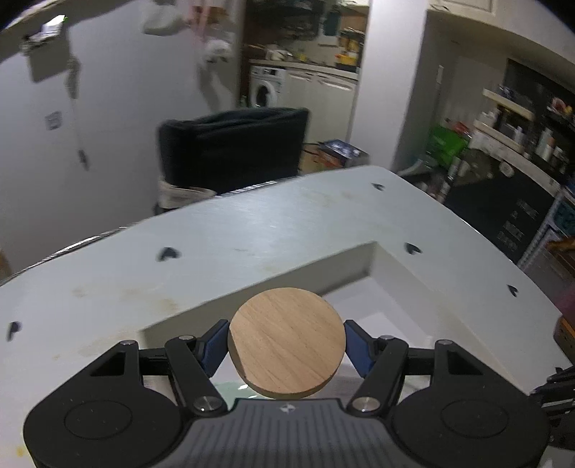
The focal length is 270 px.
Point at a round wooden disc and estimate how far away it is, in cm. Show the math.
Pixel: (286, 342)
Edge pixels: (228, 343), (345, 343)
Size in the image = 345 - 228 = 117 px
Physical size ≈ 5.7 cm
Distance from the camera = focal length * physical size / size in the image = 270 * 5.7 / 117 = 13.2 cm
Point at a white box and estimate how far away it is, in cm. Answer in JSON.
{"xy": [390, 268], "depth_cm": 29.0}
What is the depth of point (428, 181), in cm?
156.7
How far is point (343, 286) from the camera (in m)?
0.31
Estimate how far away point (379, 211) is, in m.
0.44
